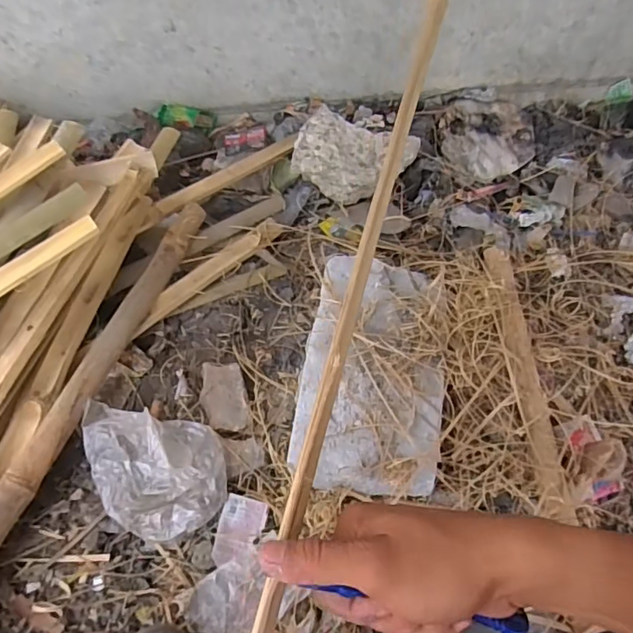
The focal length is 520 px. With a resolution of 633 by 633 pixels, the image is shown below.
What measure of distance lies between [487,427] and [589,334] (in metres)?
0.285

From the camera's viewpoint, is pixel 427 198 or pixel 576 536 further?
pixel 427 198

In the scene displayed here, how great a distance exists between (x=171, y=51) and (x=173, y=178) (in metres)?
0.227

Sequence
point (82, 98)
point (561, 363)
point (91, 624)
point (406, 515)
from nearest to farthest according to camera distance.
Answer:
point (406, 515) → point (91, 624) → point (561, 363) → point (82, 98)

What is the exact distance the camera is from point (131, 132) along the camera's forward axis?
105.3 cm

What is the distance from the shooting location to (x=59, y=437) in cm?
69.2

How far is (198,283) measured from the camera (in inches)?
34.08

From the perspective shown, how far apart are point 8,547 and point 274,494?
34.2cm

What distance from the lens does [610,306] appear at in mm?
879

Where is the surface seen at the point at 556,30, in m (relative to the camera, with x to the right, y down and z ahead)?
(0.485, -0.577, 1.042)

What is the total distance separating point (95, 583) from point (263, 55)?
0.918 m

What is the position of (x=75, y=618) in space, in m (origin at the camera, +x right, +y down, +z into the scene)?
(-0.295, 0.369, 0.631)

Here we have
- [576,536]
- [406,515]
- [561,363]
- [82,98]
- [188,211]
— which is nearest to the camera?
[576,536]

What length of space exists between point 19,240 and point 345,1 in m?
0.691

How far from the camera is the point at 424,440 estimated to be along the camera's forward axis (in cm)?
68.3

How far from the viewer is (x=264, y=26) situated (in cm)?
94.4

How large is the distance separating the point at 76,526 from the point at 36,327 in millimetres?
270

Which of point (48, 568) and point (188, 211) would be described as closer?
point (48, 568)

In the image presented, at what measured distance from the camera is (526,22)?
1.013 meters

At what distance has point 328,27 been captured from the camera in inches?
37.50

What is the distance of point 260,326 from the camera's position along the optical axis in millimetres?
863

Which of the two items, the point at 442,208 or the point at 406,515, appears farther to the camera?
the point at 442,208

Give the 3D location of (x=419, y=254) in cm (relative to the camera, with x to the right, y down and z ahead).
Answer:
(18.6, -11.2, 93.2)
